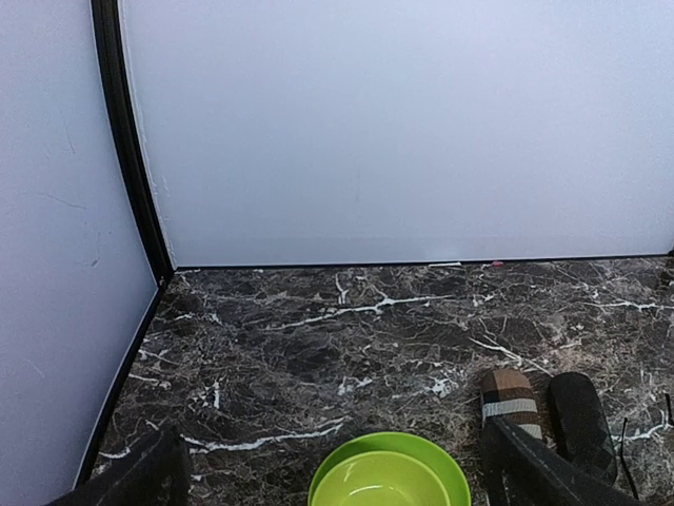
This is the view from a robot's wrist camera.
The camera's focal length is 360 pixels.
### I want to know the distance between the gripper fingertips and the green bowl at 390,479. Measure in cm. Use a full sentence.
From the end effector fingertips to the green bowl at 390,479 it is 24.5 centimetres.

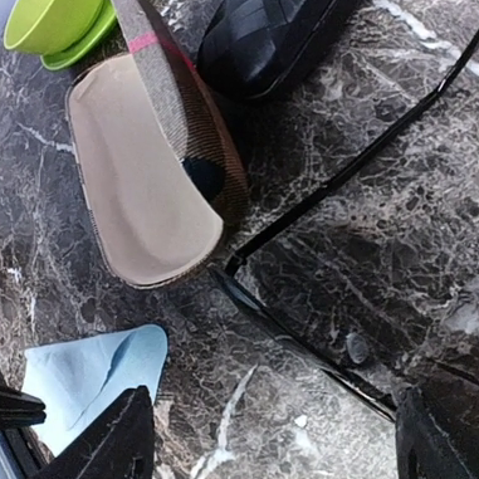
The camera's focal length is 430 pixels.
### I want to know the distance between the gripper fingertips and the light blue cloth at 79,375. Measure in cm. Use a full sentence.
From the end effector fingertips to the light blue cloth at 79,375 it is 19.6 centimetres.

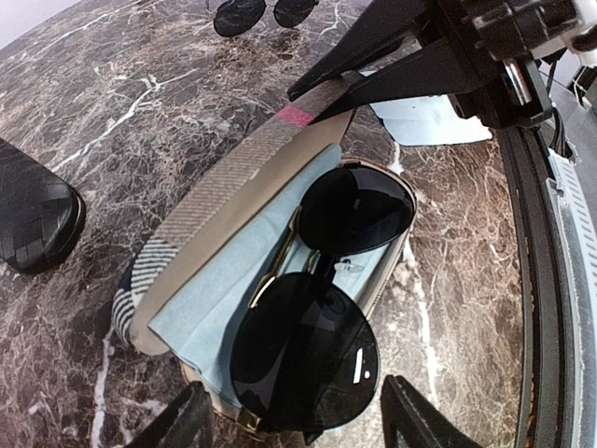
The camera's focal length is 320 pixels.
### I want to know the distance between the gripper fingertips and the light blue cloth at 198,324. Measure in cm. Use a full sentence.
From the end effector fingertips to the light blue cloth at 198,324 it is 4.7 centimetres.

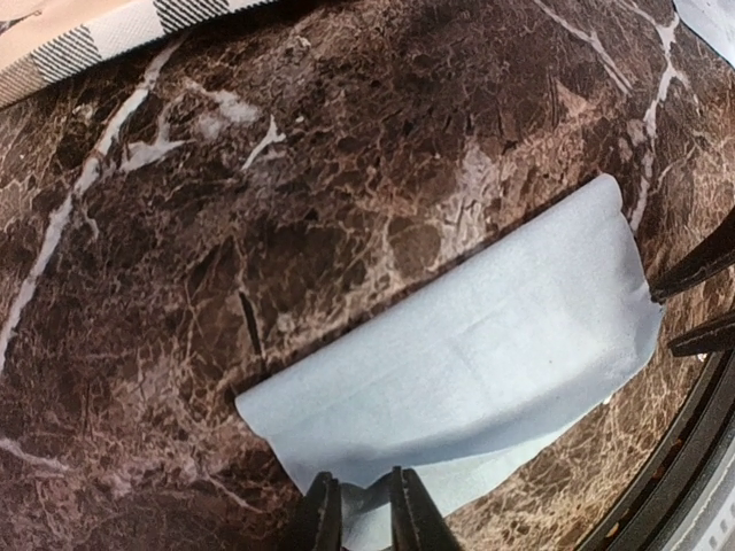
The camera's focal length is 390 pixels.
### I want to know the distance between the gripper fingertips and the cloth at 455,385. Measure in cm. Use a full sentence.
From the end effector fingertips to the cloth at 455,385 it is 3.7 centimetres.

